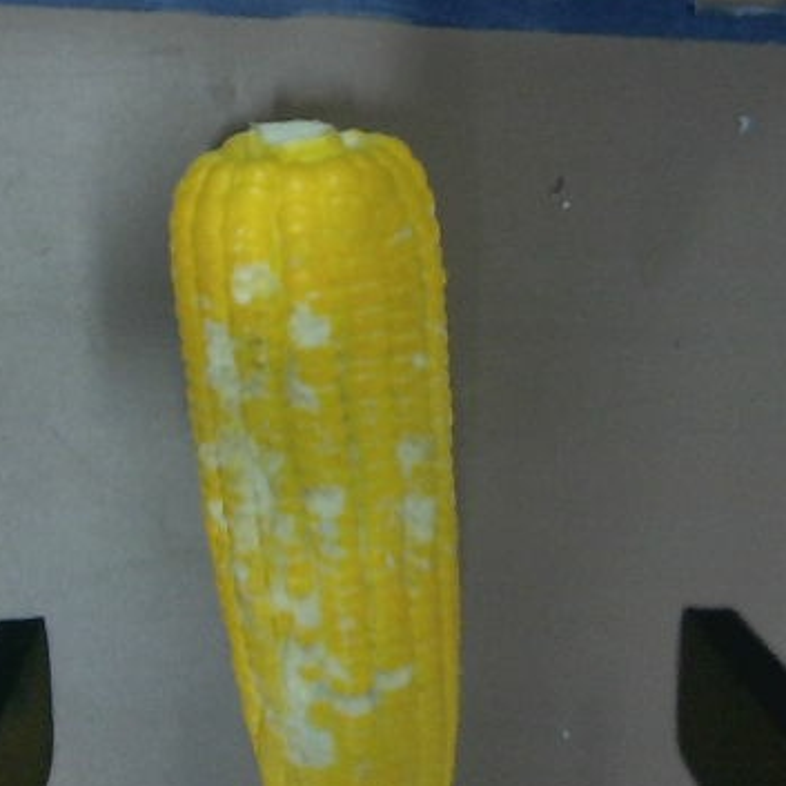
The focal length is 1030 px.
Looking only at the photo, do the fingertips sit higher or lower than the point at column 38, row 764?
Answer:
higher
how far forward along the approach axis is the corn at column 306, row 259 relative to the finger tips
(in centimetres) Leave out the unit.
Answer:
1.7
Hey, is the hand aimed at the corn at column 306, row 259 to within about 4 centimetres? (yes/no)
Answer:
no
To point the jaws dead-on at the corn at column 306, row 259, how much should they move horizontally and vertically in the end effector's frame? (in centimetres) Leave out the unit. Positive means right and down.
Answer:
[-0.7, -5.7]
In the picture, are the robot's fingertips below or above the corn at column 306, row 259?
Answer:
below
